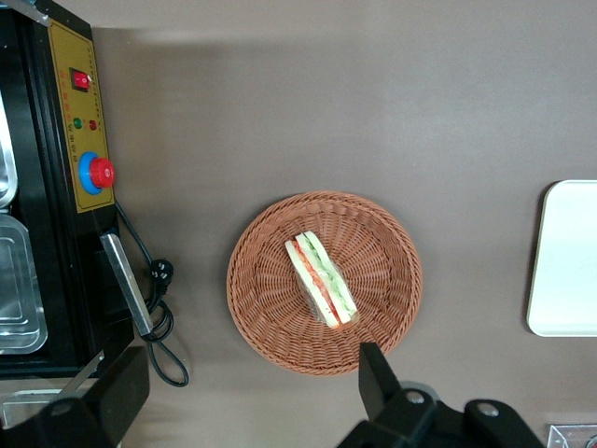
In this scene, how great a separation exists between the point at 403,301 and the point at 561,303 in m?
0.282

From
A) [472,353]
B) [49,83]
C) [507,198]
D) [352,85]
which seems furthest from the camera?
[472,353]

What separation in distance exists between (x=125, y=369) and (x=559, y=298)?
2.268 feet

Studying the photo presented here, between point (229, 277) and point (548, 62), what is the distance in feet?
1.862

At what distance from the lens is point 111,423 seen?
11.4 centimetres

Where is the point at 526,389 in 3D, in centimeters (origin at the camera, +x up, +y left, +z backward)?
(-28.8, -40.4, -64.4)

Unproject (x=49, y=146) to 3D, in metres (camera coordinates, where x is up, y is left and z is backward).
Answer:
(0.099, 0.299, -0.428)

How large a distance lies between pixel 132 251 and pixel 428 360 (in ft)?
1.755

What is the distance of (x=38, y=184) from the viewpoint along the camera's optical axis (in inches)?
16.98

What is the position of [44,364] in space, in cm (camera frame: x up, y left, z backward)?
(-18.1, 34.2, -48.0)

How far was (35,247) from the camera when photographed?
1.471ft

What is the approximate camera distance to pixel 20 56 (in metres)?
0.400

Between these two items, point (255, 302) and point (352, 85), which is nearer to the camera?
point (352, 85)

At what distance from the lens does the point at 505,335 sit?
0.622 m

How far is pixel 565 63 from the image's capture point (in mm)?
529

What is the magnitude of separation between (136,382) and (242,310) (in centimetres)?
43.5

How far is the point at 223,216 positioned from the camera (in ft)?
1.888

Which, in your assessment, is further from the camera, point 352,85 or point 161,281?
point 161,281

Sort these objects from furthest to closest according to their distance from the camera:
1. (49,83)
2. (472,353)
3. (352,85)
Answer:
(472,353) → (352,85) → (49,83)

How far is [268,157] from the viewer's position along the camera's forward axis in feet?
1.826

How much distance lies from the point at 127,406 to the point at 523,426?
4.85 inches

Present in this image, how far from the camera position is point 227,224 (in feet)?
1.897

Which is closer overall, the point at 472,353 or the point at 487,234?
the point at 487,234
